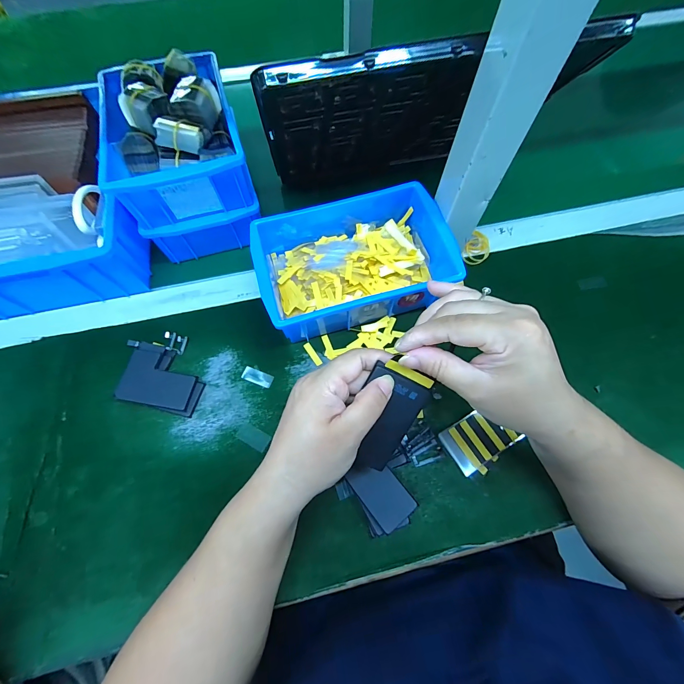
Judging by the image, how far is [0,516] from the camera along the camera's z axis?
0.278m

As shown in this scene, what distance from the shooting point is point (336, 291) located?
34.3cm

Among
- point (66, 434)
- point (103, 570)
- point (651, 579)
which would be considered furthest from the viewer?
point (66, 434)

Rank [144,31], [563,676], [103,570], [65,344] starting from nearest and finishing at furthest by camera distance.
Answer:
[563,676] → [103,570] → [65,344] → [144,31]

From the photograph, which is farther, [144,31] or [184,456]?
[144,31]

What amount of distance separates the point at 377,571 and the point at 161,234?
15.73 inches

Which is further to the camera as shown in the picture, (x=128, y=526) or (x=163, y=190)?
(x=163, y=190)

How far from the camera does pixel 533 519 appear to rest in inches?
10.99

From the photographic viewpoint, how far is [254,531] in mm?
192

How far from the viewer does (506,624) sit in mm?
193

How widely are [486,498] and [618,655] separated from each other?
0.123 meters

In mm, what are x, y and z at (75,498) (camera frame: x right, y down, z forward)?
(-247, 145, 287)

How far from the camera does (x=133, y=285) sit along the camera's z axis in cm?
35.9

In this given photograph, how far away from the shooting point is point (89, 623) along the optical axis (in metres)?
0.252

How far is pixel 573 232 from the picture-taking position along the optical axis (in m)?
0.403

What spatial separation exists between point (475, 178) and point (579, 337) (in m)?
0.221

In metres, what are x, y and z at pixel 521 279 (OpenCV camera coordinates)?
(0.221, -0.077, 0.381)

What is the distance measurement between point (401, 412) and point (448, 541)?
5.36 inches

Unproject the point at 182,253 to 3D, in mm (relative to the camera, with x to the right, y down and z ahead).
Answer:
(-195, -108, 380)

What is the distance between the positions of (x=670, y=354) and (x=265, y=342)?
0.449 m

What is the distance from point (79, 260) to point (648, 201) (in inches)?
27.50

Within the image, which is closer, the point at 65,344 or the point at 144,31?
the point at 65,344

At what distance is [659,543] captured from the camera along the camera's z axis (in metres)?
0.211
